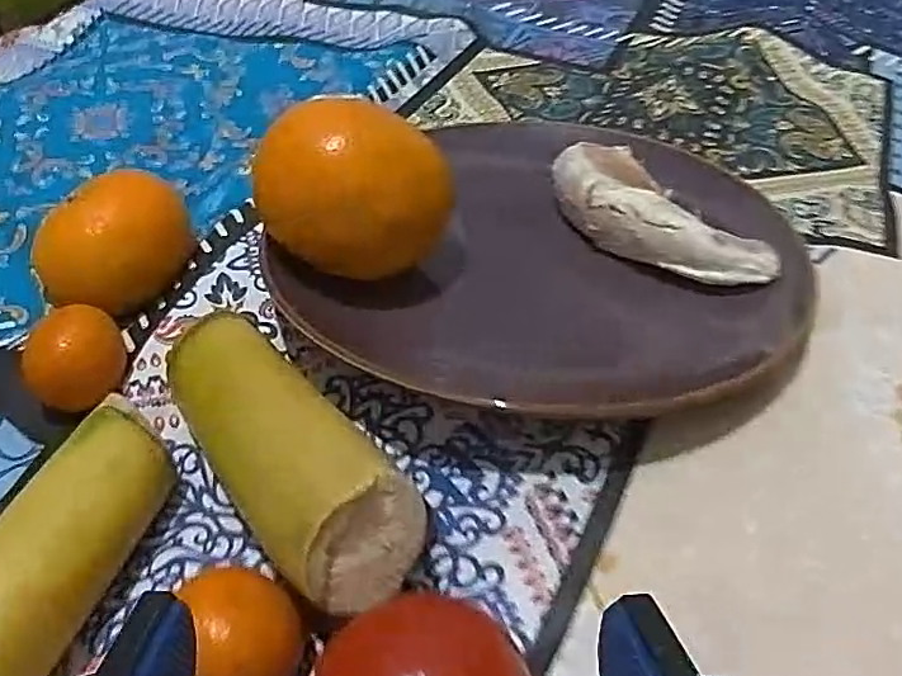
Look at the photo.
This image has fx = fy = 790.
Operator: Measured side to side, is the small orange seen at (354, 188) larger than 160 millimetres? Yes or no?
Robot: No
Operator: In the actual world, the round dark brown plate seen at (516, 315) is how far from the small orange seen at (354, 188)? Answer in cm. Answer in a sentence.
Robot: Measured in 3D, the distance from the round dark brown plate seen at (516, 315) to the small orange seen at (354, 188) is 7.0 centimetres.
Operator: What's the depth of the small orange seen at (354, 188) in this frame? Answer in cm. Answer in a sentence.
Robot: The small orange seen at (354, 188) sits 22.8 centimetres from the camera.
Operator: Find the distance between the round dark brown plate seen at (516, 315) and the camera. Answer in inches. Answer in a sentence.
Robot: Measured from the camera, the round dark brown plate seen at (516, 315) is 10.1 inches away.
